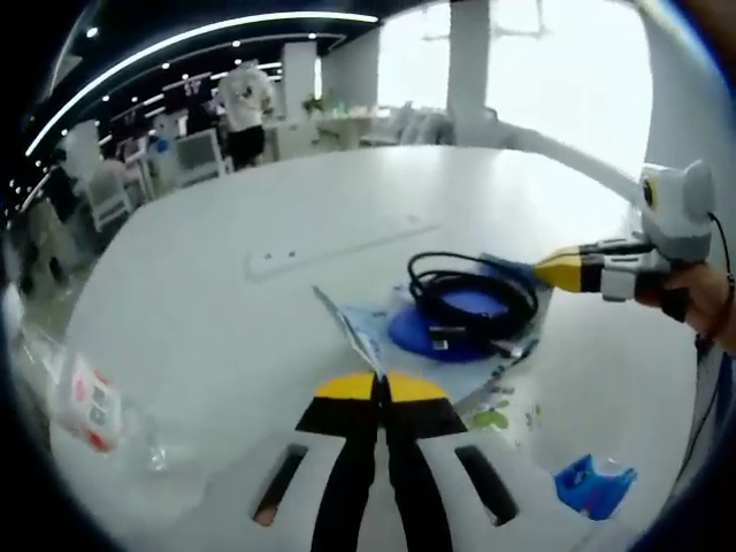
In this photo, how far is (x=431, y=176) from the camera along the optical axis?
0.59m

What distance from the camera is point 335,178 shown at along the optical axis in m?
0.55

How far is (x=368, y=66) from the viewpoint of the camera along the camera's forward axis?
3346mm

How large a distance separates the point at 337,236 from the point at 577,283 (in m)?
0.30

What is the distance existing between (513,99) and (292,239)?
105.26 inches

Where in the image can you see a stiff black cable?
[472,294]

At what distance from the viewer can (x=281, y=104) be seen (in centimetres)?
379.4

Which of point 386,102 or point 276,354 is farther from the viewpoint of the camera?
point 386,102

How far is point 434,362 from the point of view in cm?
14.3

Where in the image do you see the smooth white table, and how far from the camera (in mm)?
(219, 312), 223 mm

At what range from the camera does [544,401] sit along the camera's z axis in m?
0.15

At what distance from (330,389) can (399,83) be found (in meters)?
4.18

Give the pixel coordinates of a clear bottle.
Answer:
(86, 397)

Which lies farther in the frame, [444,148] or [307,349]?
[444,148]

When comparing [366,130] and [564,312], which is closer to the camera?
[564,312]

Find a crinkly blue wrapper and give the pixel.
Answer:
(592,483)

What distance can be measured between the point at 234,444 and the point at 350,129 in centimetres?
329.3

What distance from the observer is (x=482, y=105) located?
204.1 centimetres

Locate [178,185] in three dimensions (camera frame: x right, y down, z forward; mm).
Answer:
(-1712, -733, 1490)

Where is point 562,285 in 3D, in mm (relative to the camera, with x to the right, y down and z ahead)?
(157, 13, 163)

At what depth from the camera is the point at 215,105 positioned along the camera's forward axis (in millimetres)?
1468
